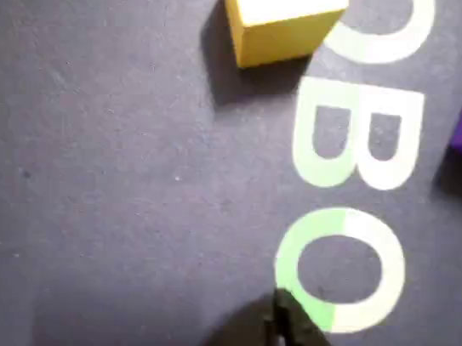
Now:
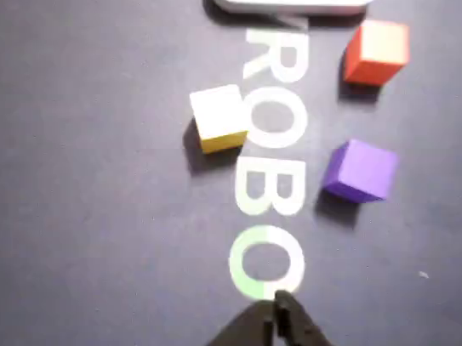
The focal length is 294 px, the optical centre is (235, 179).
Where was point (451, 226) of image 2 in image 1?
out of view
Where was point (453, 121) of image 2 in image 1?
out of view
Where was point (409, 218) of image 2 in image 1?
out of view
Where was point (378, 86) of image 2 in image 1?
out of view
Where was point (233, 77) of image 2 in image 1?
out of view
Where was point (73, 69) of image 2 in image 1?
out of view
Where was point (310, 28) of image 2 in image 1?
out of view
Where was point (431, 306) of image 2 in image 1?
out of view
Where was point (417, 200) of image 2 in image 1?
out of view
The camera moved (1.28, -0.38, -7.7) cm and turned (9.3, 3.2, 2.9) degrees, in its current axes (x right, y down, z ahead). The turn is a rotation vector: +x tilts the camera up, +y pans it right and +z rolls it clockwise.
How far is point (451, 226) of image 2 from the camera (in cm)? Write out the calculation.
Match in image 1: out of view, so can't triangulate
Depth: about 18.7 cm
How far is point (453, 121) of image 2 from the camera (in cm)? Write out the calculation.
Match in image 1: out of view, so can't triangulate
Depth: about 19.8 cm
